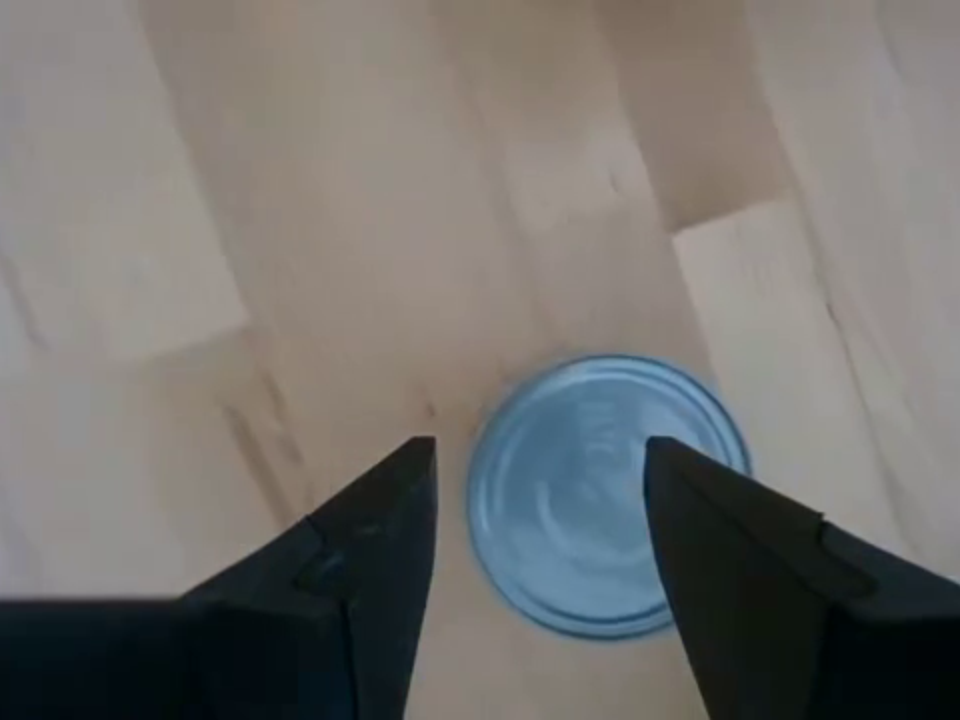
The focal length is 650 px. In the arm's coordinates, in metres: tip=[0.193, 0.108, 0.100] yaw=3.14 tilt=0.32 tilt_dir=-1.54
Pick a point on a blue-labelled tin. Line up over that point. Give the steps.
Blue-labelled tin: pixel (559, 457)
Spot straight below the gripper: (523, 406)
Error right in the image ≈ 0.011 m
Error up in the image ≈ -0.016 m
Image right, in the arm's axes = (cos(yaw), sin(yaw)) = (cos(3.14), sin(3.14)) = (-1.000, 0.002)
Image up, in the arm's axes = (-sin(yaw), cos(yaw)) = (-0.002, -1.000)
Move = error right × image right + error up × image up = 0.011 × (-1.000, 0.002) + (-0.016) × (-0.002, -1.000) = (-0.011, 0.016) m
Goal = tip + move = (0.193, 0.108) + (-0.011, 0.016) = (0.182, 0.124) m
Distance to move = √((-0.011)² + 0.016²) = 0.019 m
Already lined up (within 0.02 m)? 0.019 < 0.02, so yes
